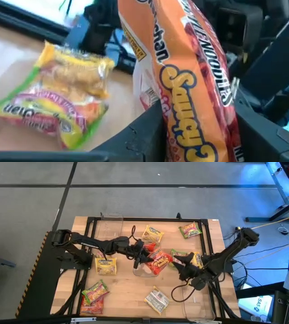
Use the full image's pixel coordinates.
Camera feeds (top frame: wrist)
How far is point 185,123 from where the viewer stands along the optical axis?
0.252 feet

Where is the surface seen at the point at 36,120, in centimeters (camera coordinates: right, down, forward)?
(-14.5, 5.3, 32.4)

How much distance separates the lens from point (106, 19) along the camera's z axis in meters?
0.49

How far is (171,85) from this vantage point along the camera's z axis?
0.08 meters

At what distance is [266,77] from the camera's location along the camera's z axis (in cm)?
270.0

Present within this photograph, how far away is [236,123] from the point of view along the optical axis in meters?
0.08

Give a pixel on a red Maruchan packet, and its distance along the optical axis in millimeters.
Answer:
(183, 91), 78 millimeters

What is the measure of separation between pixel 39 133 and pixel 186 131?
32.7 cm

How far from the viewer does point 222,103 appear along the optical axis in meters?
0.08

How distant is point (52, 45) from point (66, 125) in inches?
8.25

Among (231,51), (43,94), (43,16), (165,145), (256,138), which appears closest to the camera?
(256,138)

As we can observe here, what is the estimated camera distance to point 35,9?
22.35 inches

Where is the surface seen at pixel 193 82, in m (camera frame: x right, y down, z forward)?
(0.018, 0.001, 0.077)

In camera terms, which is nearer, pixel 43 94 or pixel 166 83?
pixel 166 83

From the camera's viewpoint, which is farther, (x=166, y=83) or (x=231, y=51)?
(x=231, y=51)

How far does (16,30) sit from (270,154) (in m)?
0.55

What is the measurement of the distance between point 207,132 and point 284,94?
2.365ft

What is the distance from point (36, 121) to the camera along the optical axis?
325 millimetres
